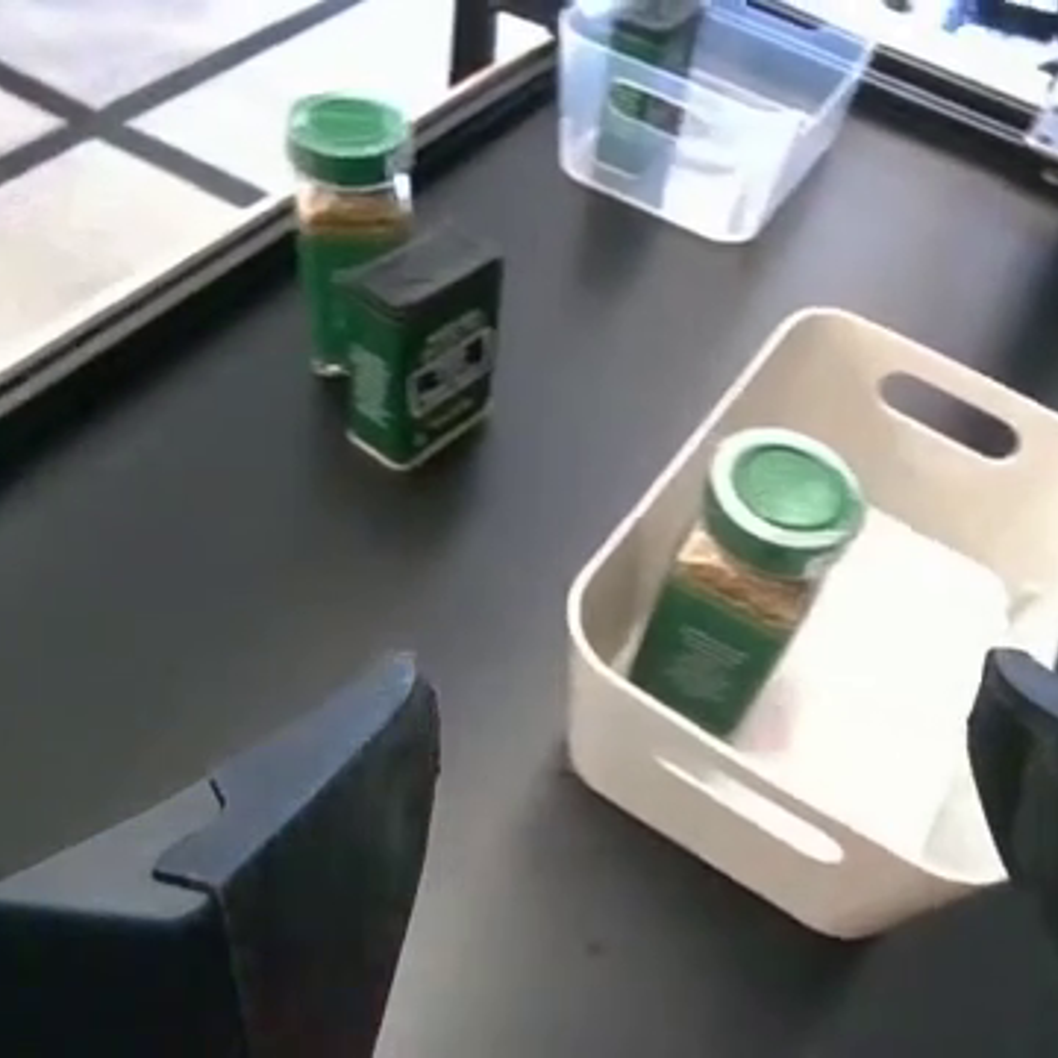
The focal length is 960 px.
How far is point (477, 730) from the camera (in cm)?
32.9
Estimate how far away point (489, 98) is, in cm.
56.1
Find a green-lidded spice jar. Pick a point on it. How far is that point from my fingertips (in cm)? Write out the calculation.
Where the fingertips would meet: pixel (702, 704), depth ≈ 11.0 cm
Green-lidded spice jar: pixel (786, 504), depth ≈ 25.8 cm
Ahead = object depth - fingertip depth = 25.8 - 11.0 = 14.8 cm
Right of the fingertips ≈ 3.6 cm
Down from the fingertips ≈ -2.8 cm
Distance = √(ahead² + right² + down²) = √(14.8² + 3.6² + (-2.8)²) = 15.5 cm
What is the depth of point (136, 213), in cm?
177.2
